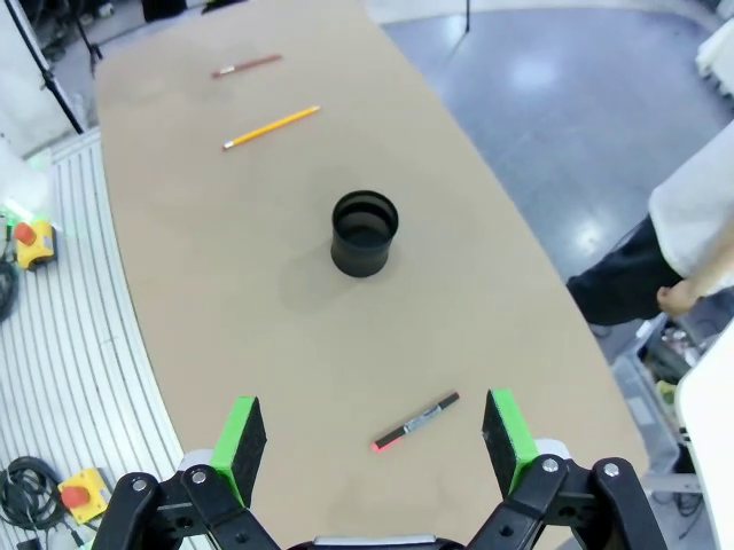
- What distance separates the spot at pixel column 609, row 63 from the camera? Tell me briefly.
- Looks like 2.268 m.
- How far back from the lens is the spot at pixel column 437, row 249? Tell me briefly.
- Roughly 0.606 m.
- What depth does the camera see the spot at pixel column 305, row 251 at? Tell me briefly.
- The spot at pixel column 305, row 251 sits about 0.589 m away.
